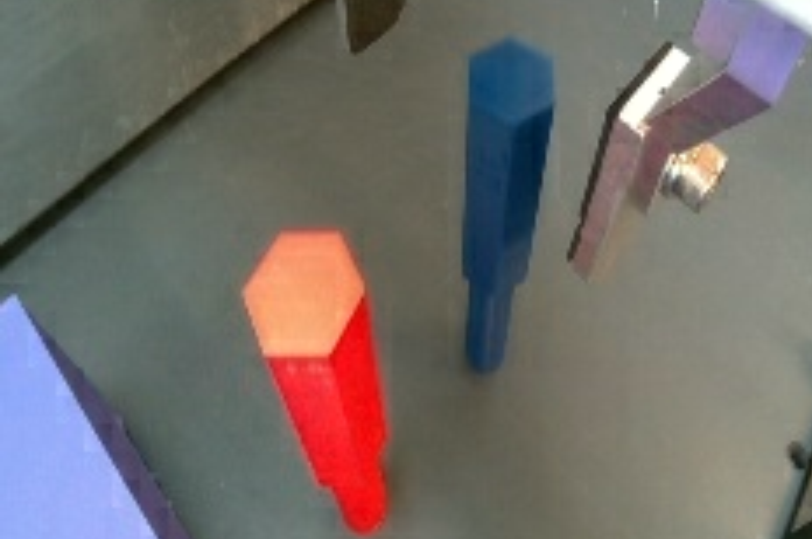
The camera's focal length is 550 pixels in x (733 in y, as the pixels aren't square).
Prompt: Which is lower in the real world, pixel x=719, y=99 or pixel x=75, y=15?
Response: It's pixel x=75, y=15.

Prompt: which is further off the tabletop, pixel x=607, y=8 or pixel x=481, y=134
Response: Pixel x=481, y=134 is higher.

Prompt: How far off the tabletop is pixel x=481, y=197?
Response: Its height is 7.6 cm.

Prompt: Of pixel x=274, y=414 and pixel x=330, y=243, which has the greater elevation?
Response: Pixel x=330, y=243 is higher.

